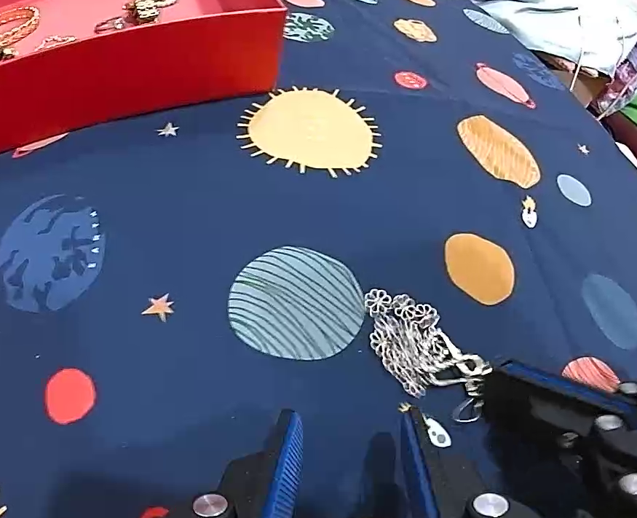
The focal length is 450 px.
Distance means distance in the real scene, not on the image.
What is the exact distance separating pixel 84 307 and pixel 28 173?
83 millimetres

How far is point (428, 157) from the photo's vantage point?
8.67 inches

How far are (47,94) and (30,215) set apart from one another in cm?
5.7

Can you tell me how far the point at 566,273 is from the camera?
0.632 feet

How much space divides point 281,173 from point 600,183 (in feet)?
0.675

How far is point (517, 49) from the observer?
350 millimetres

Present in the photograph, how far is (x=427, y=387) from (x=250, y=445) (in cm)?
6.5

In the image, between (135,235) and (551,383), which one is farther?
(135,235)

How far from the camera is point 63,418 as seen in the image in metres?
0.122

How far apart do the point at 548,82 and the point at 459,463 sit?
1.117 feet

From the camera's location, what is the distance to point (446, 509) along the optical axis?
0.242 ft

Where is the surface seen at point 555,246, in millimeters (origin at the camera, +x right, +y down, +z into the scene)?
(117, -8, 202)

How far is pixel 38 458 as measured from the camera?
0.113 metres

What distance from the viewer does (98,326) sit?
0.468 ft

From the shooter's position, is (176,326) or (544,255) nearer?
(176,326)

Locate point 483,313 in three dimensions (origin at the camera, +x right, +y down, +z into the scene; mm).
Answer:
(66, 21, 171)

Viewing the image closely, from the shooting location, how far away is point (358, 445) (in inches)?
5.27

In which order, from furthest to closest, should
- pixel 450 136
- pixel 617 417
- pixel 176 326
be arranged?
pixel 450 136, pixel 176 326, pixel 617 417

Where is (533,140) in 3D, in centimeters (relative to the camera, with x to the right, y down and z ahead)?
(13.5, -7.8, 25.5)

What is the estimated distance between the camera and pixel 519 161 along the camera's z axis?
237mm

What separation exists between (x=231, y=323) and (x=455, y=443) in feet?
0.287

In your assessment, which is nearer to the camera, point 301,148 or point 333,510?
point 333,510

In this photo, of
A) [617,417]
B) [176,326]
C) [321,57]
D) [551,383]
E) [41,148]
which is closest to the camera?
[617,417]
